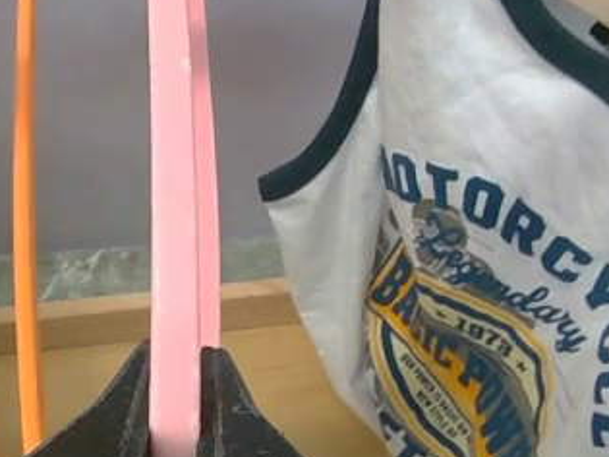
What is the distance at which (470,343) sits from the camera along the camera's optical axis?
44.6 centimetres

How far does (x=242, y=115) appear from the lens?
59.2cm

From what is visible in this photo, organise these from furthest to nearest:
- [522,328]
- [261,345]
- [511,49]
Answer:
[261,345] > [522,328] > [511,49]

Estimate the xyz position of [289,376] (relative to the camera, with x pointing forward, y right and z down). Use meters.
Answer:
(0.598, -0.013, 0.118)

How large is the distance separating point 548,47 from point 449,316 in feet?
0.54

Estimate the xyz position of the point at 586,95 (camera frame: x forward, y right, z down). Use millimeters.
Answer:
(336, 118, -55)

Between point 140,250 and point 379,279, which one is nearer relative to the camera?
point 379,279

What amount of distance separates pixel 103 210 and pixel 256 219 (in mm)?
135

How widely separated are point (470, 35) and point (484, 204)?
0.08 m

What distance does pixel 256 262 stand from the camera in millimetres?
674

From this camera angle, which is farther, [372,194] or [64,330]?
[64,330]

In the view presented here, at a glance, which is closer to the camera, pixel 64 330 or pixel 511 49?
pixel 511 49

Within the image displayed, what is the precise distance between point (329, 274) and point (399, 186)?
9.3cm

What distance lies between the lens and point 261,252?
681 mm

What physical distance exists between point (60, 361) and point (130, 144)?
182 millimetres

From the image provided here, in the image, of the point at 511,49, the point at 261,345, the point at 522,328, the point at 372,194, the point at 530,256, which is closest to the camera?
the point at 511,49

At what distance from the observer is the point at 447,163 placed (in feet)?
1.30

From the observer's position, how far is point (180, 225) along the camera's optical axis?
0.394 ft

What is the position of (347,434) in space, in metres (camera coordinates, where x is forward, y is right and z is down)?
(0.572, 0.031, 0.156)

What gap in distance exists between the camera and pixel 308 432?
570mm

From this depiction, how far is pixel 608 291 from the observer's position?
14.05 inches

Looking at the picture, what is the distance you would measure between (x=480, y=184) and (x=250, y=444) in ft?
1.03

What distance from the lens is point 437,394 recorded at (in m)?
0.48
